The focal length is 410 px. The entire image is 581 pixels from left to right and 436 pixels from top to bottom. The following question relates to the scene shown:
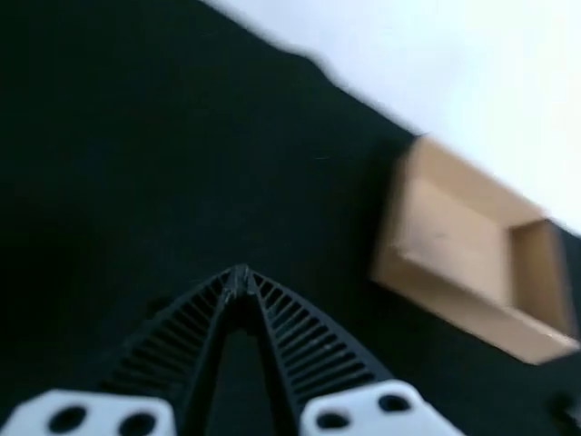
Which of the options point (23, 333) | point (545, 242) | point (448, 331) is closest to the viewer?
point (23, 333)

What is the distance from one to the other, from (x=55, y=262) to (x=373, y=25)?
12.70 inches

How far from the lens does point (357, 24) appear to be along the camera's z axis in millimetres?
379

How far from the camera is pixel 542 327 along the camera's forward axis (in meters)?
0.274

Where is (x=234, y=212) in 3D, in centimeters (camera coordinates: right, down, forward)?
(-3.1, -0.1, 27.4)

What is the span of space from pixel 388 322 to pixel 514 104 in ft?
0.822

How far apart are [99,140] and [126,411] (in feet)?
0.777

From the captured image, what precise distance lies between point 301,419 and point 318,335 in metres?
0.025

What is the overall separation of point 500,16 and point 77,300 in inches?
14.67

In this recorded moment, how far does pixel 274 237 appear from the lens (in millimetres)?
275

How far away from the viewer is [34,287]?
20.7 cm

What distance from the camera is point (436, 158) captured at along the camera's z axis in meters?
0.364

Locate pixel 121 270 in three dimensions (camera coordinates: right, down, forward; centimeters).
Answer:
(-8.8, 3.1, 22.7)

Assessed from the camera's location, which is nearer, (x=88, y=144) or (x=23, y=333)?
(x=23, y=333)

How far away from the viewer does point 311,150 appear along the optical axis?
0.342m

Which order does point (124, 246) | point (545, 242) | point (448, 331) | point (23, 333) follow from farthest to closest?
point (545, 242) → point (448, 331) → point (124, 246) → point (23, 333)

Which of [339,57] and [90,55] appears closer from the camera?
[90,55]

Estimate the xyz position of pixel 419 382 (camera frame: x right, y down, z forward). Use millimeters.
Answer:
(85, 104, 254)

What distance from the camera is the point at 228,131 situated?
0.319 meters

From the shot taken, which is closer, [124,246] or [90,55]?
[124,246]

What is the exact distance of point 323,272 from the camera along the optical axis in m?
0.275

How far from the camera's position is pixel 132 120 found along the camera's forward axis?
29.3 cm

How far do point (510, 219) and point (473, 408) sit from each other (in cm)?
19.3
